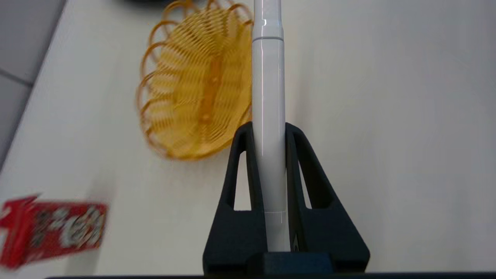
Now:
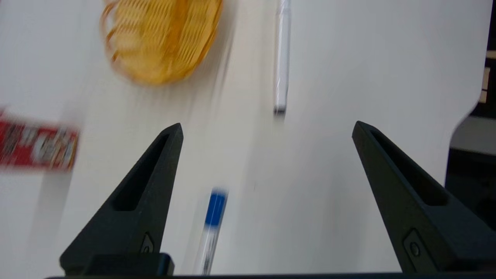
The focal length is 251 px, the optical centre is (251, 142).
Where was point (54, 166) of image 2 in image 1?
[81, 246]
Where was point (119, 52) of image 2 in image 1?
[154, 126]
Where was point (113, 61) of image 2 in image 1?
[147, 135]
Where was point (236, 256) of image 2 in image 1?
out of view
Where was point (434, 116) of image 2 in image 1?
out of view
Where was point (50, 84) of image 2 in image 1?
[81, 155]
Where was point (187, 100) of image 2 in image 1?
[222, 170]
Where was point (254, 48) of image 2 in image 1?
[293, 112]
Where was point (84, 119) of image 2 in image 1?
[113, 192]
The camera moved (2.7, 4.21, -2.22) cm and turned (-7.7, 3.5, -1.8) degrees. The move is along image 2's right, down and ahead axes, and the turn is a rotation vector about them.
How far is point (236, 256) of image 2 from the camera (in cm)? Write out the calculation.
Same point in image 1: out of view, so can't triangulate
Depth by eye ~ 26.8 cm
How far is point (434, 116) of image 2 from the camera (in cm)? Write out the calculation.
Same point in image 1: out of view, so can't triangulate
Depth by eye ~ 25.7 cm
